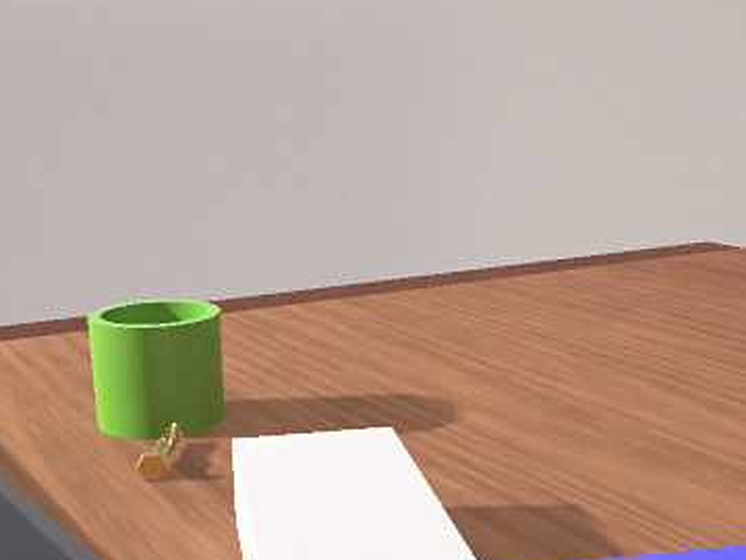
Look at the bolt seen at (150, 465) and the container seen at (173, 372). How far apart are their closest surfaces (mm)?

5 millimetres

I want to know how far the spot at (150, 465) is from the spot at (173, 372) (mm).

49 millimetres

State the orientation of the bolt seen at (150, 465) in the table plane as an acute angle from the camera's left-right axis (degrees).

88°

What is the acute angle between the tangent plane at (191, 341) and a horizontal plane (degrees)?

90°

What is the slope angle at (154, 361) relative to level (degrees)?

89°

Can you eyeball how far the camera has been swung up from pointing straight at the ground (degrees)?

79°

